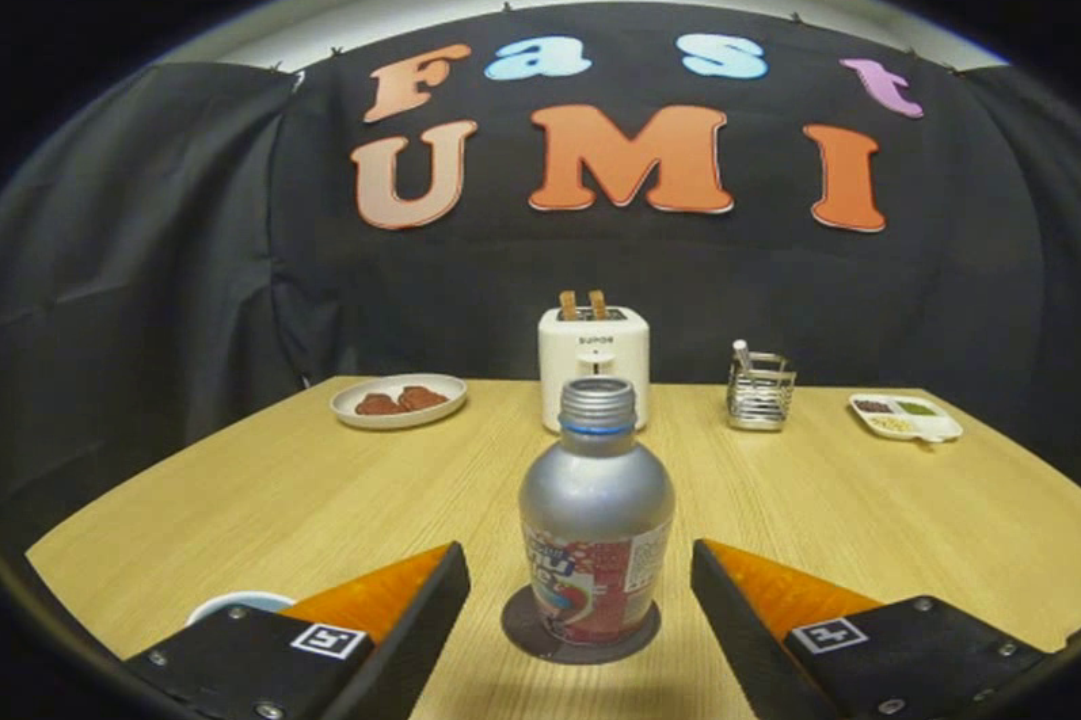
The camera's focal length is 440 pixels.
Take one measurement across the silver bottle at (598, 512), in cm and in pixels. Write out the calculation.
Real span: about 6.8 cm
Edges: (519, 501), (670, 522)
Apparent span = sqrt((670 - 519)^2 + (522 - 501)^2) = 152 px
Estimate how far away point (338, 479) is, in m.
0.457
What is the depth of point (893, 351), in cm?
69.3
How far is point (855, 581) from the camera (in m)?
0.255
